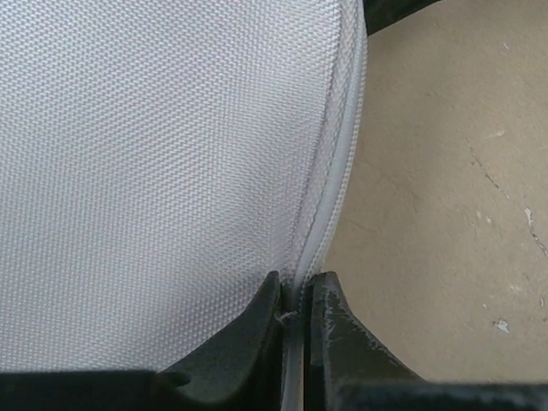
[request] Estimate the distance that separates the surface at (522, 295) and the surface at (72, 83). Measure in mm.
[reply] 207 mm
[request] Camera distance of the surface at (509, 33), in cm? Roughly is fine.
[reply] 24 cm
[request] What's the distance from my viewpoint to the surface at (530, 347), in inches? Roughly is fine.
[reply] 9 in
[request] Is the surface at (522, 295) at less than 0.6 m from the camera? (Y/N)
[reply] Y
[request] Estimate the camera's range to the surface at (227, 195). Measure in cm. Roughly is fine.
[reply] 15 cm
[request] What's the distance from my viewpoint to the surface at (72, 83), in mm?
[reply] 158 mm
